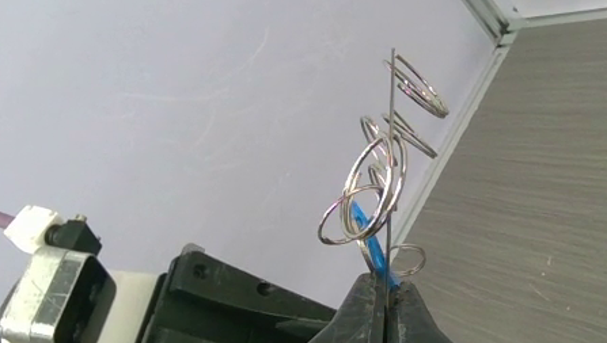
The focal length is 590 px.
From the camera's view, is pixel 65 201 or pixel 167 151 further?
pixel 167 151

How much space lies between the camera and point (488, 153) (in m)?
0.802

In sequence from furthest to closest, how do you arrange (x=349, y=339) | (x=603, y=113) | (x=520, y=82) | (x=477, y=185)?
1. (x=520, y=82)
2. (x=477, y=185)
3. (x=603, y=113)
4. (x=349, y=339)

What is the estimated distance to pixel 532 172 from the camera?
719 mm

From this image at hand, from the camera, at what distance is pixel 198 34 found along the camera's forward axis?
2.486 feet

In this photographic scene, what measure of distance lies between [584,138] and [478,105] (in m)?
0.217

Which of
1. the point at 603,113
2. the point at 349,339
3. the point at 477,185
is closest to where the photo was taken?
the point at 349,339

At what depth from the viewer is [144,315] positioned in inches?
11.29

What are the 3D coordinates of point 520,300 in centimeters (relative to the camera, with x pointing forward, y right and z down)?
(62.1, 24.3, 14.4)

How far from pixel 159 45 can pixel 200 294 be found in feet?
1.679

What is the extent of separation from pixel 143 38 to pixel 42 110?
0.445ft

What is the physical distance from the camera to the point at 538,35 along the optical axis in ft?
2.864

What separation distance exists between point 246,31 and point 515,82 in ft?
1.278

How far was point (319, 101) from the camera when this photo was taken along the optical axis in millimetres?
845

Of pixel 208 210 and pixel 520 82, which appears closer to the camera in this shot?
pixel 208 210

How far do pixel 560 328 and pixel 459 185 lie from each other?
287 millimetres

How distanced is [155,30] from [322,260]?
1.247 ft

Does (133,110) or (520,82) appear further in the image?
(520,82)

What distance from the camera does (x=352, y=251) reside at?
89.7cm

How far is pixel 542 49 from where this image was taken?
2.774ft

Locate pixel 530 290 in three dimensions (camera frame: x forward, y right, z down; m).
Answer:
(0.620, 0.253, 0.133)

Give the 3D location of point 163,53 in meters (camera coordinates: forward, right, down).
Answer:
(0.740, -0.160, -0.137)

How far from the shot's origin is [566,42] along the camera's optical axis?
812 millimetres
